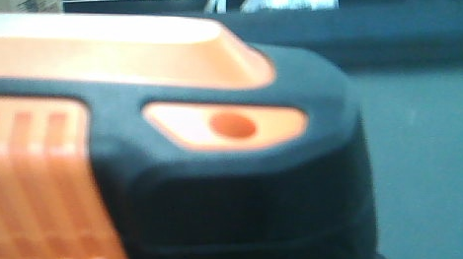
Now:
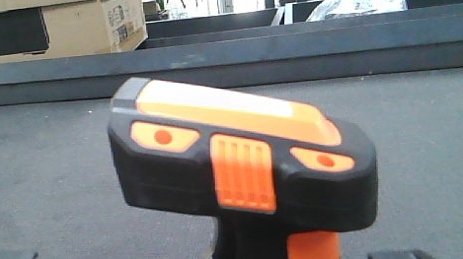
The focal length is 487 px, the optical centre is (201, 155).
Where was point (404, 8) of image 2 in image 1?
[336, 6]
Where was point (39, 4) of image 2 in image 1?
out of view
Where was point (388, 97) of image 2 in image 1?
hidden
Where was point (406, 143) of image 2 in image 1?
hidden
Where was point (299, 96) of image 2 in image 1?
hidden
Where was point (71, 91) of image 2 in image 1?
out of view
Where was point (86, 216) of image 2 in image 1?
out of view
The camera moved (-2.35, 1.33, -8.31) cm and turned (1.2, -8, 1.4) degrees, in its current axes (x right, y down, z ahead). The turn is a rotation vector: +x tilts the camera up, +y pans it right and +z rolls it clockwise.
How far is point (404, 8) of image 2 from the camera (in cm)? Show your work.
In image 1: (336, 6)
Lens distortion: small
With the camera's turn undone = (336, 6) rotated by (-1.2, 8, -1.4) degrees = (408, 6)
Parallax in x = 408 - 404 = 4 px, too small to triangulate
Depth: about 146.8 cm
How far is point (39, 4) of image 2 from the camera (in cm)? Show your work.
In image 1: out of view, so can't triangulate
Depth: about 83.8 cm
